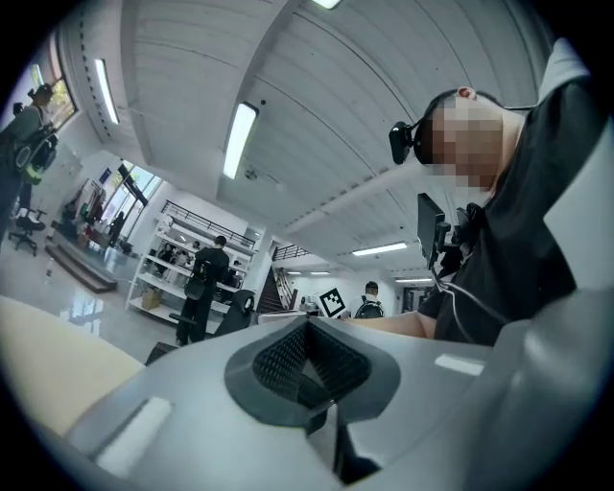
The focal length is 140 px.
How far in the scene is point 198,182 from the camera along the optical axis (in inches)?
100.85

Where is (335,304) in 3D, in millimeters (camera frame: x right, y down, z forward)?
(66, 135, 306)

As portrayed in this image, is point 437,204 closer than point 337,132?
No

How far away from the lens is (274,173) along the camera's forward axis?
211.6 cm

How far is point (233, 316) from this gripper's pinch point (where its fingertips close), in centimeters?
109.9

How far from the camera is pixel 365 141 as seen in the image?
132.9 centimetres

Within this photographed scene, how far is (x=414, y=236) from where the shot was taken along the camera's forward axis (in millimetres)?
2619

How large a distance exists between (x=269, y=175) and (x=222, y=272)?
5.517 feet

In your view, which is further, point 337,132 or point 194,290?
point 194,290

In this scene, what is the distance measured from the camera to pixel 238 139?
4.073 feet

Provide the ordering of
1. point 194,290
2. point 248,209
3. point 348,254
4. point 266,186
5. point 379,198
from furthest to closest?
point 348,254
point 248,209
point 266,186
point 379,198
point 194,290

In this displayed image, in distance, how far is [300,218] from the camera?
10.517ft

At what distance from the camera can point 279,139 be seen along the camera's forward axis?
1.549 meters

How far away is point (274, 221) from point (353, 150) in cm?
258.3

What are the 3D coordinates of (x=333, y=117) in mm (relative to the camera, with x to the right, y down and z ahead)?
(282, -1299, 1176)

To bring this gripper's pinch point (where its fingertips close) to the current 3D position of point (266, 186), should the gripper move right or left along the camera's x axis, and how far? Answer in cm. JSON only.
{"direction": "left", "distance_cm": 72.1}

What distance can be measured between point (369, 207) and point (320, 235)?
1.631 m

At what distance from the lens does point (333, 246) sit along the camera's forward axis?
4198mm

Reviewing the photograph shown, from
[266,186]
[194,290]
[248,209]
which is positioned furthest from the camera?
[248,209]

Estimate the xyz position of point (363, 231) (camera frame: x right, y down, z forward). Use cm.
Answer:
(126.1, -28.7, 303.9)

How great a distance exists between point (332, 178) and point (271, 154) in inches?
36.81

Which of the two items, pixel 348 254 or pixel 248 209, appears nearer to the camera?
pixel 248 209

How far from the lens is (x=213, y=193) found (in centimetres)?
274.6

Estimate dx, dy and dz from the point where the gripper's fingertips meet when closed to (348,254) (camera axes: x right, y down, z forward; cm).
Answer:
(134.2, 26.2, 430.8)

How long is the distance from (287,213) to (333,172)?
5.115 ft

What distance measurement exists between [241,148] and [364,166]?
4.872 ft

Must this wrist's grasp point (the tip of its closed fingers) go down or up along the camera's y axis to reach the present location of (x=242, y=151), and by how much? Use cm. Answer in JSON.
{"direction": "up", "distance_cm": 111.3}
